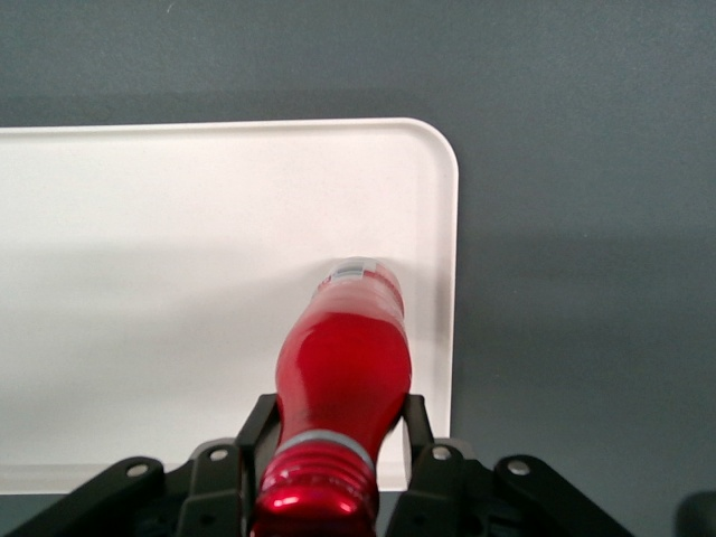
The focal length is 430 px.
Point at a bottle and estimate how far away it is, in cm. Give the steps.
Position in the image: (341, 369)
Endpoints: (276, 394), (399, 412)
Size in pixels = √((399 − 276)² + (412 − 394)²) = 124 px
Real size ≈ 4.0 cm
Depth = focal length × real size ÷ size in pixels = 430 × 4.0 ÷ 124 = 13.9 cm
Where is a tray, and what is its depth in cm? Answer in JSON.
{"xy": [168, 224], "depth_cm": 28.5}
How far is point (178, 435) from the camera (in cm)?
32.7
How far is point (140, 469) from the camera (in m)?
0.102
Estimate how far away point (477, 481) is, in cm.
10.2
